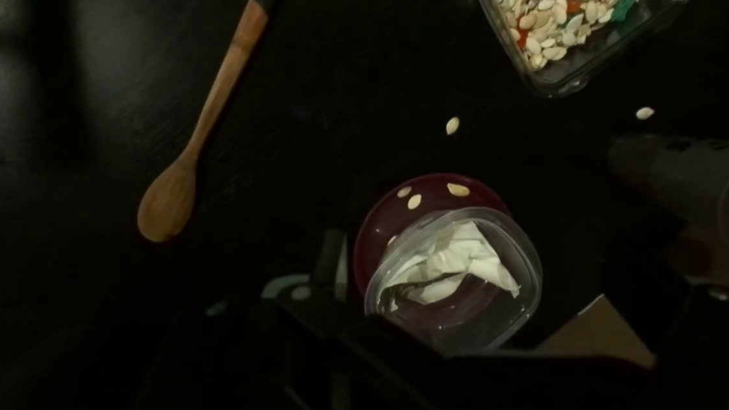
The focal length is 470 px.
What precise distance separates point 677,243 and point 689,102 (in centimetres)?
17.0

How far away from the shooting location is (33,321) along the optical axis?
1.639ft

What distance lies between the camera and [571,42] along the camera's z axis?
0.46 metres

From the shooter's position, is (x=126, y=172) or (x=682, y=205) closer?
(x=682, y=205)

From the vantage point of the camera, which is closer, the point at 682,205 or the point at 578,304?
the point at 682,205

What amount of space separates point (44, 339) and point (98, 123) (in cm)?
23.8

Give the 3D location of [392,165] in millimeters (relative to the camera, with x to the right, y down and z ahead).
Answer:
(31, -42, 502)

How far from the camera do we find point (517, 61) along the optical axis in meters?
0.44

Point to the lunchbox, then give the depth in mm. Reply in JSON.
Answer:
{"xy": [525, 254], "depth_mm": 450}

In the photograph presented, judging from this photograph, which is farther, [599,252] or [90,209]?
[599,252]

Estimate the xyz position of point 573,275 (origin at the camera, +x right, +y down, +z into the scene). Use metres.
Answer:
(0.258, 0.087, 0.577)

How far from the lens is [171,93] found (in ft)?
1.48

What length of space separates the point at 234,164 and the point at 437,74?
8.84 inches

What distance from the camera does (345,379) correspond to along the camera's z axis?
9.6cm

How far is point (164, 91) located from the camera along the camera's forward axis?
0.45m

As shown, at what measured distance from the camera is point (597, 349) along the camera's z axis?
1.778ft

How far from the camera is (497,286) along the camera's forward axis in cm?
51.7

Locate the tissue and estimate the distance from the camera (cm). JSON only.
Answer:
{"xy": [456, 257], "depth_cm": 48.8}

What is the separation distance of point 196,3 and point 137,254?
253mm
